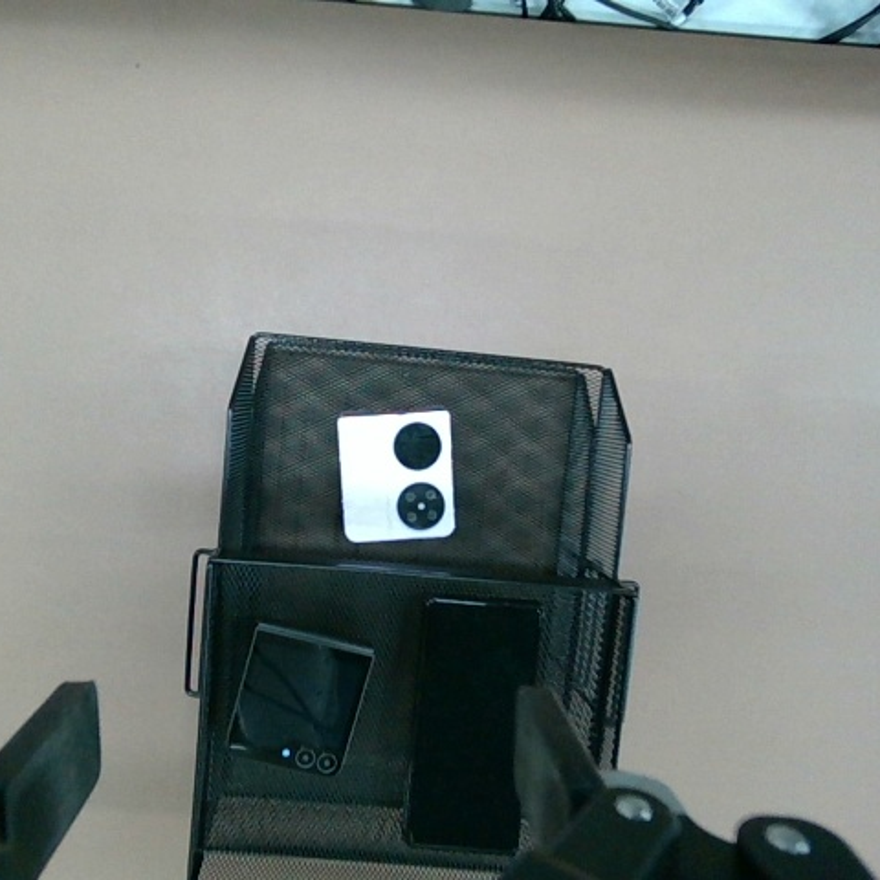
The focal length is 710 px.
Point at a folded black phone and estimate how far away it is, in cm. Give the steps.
Position in the image: (299, 697)
Endpoints: (282, 759), (315, 637)
Size in the image = sqrt((315 - 282)**2 + (759 - 637)**2) = 126 px
Real size ~ 7.7 cm
Depth = focal length * real size / size in the image = 710 * 7.7 / 126 = 43.4 cm
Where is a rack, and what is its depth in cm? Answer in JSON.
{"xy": [604, 550], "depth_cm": 45.5}
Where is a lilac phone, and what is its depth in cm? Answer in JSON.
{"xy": [396, 475], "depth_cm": 47.0}
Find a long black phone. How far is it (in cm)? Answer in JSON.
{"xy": [475, 719], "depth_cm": 45.4}
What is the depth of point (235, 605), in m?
0.428
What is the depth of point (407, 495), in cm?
46.9
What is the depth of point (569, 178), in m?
0.541
